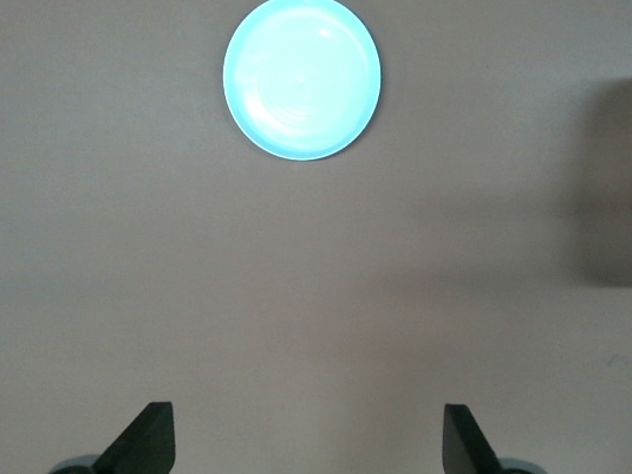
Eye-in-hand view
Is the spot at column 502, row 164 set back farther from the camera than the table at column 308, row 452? no
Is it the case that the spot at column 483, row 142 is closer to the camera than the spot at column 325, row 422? yes
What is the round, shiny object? A plate, or a similar flat dish
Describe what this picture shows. A light blue round plate lies on a plain greyish surface, with two dark gripper fingers at the bottom edge and a shadow on the right.
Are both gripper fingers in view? Yes, both are visible.
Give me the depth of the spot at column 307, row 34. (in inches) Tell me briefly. Approximately 21.4 in.
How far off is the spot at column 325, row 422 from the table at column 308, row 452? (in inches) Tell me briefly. Roughly 2.2 in in a straight line.
